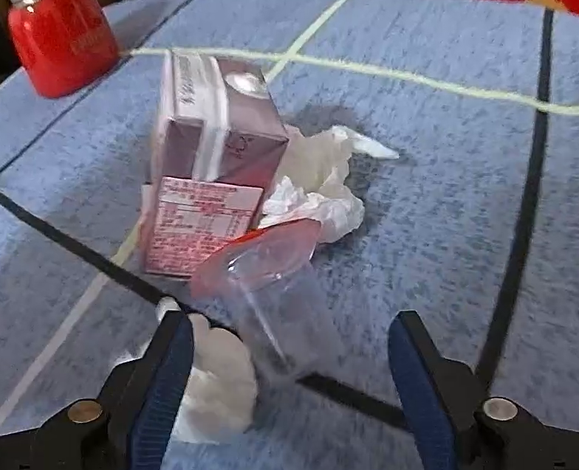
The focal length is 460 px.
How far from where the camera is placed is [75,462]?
0.06 metres

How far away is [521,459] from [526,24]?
0.28 metres

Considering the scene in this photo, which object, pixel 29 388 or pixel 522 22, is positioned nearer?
pixel 29 388

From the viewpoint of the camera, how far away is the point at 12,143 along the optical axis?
294 mm

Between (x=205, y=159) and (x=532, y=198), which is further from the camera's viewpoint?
(x=532, y=198)

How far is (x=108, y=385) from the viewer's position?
8.7 centimetres

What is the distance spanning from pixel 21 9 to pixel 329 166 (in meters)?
0.29

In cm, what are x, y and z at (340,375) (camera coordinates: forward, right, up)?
(14.2, 1.7, -4.6)

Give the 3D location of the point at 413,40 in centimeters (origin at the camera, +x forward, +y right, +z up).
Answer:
(25.6, 7.7, 11.9)

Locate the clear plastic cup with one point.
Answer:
(276,297)

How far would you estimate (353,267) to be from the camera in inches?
6.58

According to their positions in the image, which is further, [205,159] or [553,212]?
[553,212]

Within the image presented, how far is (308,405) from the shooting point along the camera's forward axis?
138 millimetres

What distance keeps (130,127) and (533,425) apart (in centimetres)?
26.0

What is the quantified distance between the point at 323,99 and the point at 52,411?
199mm

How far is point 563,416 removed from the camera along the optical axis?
113mm

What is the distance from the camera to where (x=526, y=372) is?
0.412 ft

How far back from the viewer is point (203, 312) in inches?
6.60
